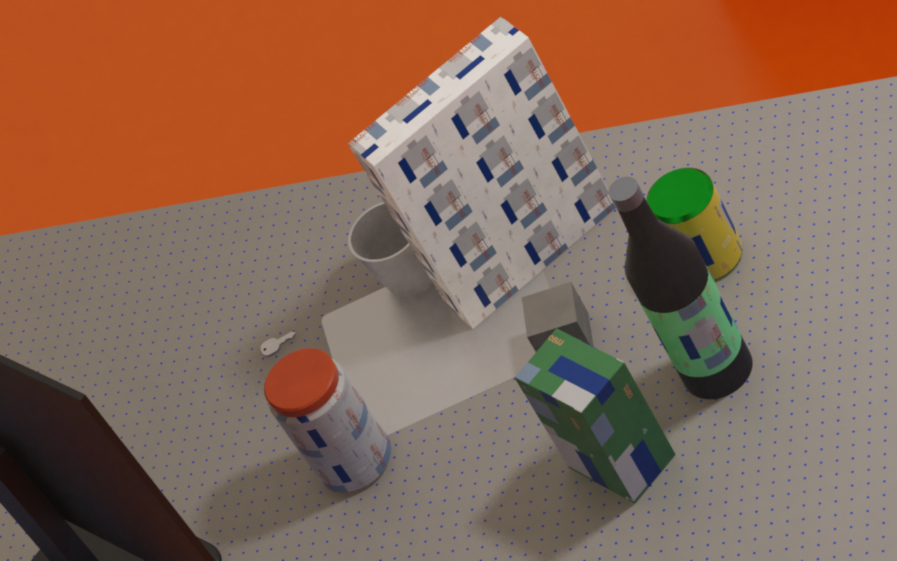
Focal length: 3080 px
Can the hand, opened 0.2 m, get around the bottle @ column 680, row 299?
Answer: Yes
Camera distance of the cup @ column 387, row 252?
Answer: 3.43 m
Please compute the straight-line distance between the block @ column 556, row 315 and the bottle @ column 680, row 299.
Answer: 0.23 m
